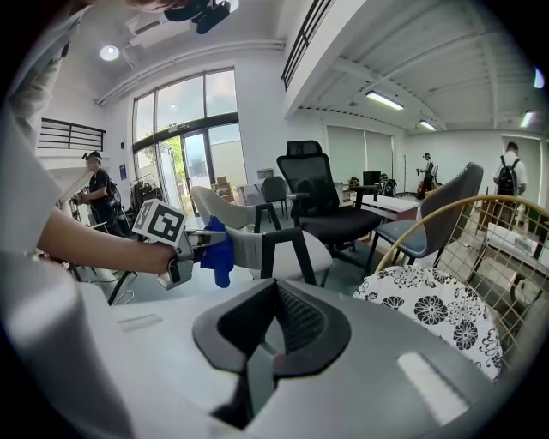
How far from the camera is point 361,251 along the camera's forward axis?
1117 mm

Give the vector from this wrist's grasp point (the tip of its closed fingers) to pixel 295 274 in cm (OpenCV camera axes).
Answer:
(7.1, 15.2, 32.9)

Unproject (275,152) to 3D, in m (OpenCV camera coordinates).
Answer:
(-0.047, -1.677, 3.126)

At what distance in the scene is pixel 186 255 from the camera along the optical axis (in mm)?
204

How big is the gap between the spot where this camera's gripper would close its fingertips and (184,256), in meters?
0.19

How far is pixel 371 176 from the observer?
3.16 meters

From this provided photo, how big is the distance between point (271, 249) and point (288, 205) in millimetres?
2920

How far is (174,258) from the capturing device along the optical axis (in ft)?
0.66

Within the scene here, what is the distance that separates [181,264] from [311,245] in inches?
20.49

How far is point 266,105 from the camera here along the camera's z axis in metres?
2.71

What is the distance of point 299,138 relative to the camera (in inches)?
122.01

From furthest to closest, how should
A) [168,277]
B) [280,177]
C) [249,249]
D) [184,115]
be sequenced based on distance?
[184,115], [280,177], [249,249], [168,277]

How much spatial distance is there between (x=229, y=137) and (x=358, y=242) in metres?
3.71

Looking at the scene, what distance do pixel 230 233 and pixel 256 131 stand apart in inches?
134.13

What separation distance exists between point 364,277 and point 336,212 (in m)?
0.55

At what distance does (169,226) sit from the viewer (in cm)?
18.1

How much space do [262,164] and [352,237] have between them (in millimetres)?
3029

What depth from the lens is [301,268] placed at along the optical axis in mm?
408

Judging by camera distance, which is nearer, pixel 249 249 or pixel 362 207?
pixel 249 249

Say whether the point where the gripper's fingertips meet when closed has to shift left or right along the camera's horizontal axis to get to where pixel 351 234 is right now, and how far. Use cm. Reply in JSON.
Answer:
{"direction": "right", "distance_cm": 42.0}

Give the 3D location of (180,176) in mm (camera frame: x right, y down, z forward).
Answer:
(-2832, -1200, 3172)

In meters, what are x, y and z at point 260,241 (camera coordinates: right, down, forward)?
(-0.047, 0.065, 0.345)

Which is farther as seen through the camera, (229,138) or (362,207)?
(229,138)

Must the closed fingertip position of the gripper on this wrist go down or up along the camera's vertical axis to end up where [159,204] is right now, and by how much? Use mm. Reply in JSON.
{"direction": "up", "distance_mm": 74}

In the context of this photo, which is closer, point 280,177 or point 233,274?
point 233,274

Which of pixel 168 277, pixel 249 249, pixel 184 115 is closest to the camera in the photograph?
pixel 168 277

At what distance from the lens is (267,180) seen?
2022mm
